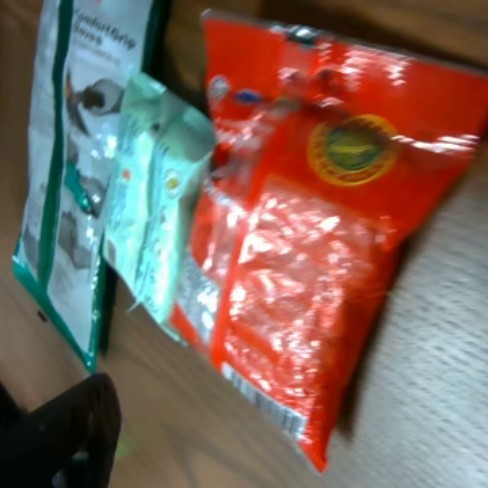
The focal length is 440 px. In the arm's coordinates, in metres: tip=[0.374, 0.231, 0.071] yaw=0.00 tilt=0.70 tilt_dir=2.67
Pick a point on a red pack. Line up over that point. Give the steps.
Red pack: pixel (349, 119)
Spot straight below the gripper: (443, 316)
Gap right in the picture ~ -0.027 m
Gap up in the picture ~ 0.068 m
Picture right, in the arm's axes = (cos(yaw), sin(yaw)) = (cos(0.00), sin(0.00)) = (1.000, 0.000)
Picture up, in the arm's axes = (-sin(yaw), cos(yaw)) = (0.000, 1.000)
Move = gap right * picture right + gap up * picture up = -0.027 * (1.000, 0.000) + 0.068 * (0.000, 1.000) = (-0.027, 0.068) m
New position = tip + move = (0.374, 0.231) + (-0.027, 0.068) = (0.347, 0.299) m
Length of the move = sqrt((-0.027)**2 + 0.068**2) = 0.073 m
Already lined up (within 0.02 m)? 0.073 >= 0.02, so no
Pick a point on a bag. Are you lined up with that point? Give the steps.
Bag: pixel (99, 39)
Spot straight below the gripper: (443, 316)
Gap right in the picture ~ -0.189 m
Gap up in the picture ~ 0.125 m
Picture right, in the arm's axes = (cos(yaw), sin(yaw)) = (cos(0.00), sin(0.00)) = (1.000, 0.000)
Picture up, in the arm's axes = (-sin(yaw), cos(yaw)) = (0.000, 1.000)
Move = gap right * picture right + gap up * picture up = -0.189 * (1.000, 0.000) + 0.125 * (0.000, 1.000) = (-0.189, 0.125) m
New position = tip + move = (0.374, 0.231) + (-0.189, 0.125) = (0.185, 0.356) m
Length of the move = sqrt((-0.189)**2 + 0.125**2) = 0.227 m
Lined up (within 0.02 m)? 0.227 >= 0.02, so no
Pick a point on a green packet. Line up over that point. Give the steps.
Green packet: pixel (166, 130)
Spot straight below the gripper: (443, 316)
Gap right in the picture ~ -0.126 m
Gap up in the picture ~ 0.071 m
Picture right, in the arm's axes = (cos(yaw), sin(yaw)) = (cos(0.00), sin(0.00)) = (1.000, 0.000)
Picture up, in the arm's axes = (-sin(yaw), cos(yaw)) = (0.000, 1.000)
Move = gap right * picture right + gap up * picture up = -0.126 * (1.000, 0.000) + 0.071 * (0.000, 1.000) = (-0.126, 0.071) m
New position = tip + move = (0.374, 0.231) + (-0.126, 0.071) = (0.248, 0.302) m
Length of the move = sqrt((-0.126)**2 + 0.071**2) = 0.145 m
Already lined up (within 0.02 m)? 0.145 >= 0.02, so no
